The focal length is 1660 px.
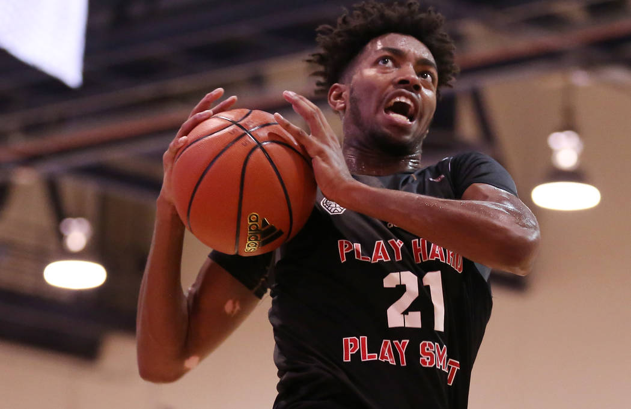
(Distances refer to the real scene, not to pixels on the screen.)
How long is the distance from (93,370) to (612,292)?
8552mm

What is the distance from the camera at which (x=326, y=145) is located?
4.71 metres

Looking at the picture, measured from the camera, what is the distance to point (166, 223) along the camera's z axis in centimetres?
509

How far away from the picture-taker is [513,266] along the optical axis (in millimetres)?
4324

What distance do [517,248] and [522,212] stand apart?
21 centimetres

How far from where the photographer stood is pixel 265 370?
2061 centimetres

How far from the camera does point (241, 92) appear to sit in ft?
55.7

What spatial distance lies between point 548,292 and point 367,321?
50.6ft

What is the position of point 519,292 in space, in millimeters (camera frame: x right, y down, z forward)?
(2455, 1063, 19953)

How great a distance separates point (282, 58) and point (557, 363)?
6506 mm

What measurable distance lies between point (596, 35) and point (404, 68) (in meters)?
7.71

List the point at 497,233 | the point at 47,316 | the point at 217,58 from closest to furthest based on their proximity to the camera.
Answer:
the point at 497,233
the point at 217,58
the point at 47,316

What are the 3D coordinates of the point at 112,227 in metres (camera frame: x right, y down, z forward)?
(-3.12, 0.35, 25.41)

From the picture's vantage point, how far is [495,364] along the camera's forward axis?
754 inches

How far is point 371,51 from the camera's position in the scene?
5.73 m

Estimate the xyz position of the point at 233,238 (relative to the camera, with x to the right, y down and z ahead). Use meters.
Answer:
(-0.23, 0.09, 4.61)

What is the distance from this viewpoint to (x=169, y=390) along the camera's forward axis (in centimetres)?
2225

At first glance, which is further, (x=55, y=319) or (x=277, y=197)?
(x=55, y=319)

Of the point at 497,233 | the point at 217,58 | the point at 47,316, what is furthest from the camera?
the point at 47,316

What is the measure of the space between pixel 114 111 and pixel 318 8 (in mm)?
5546

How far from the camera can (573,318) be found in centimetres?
1884

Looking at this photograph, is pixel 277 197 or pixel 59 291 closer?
pixel 277 197

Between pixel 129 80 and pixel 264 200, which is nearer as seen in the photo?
pixel 264 200
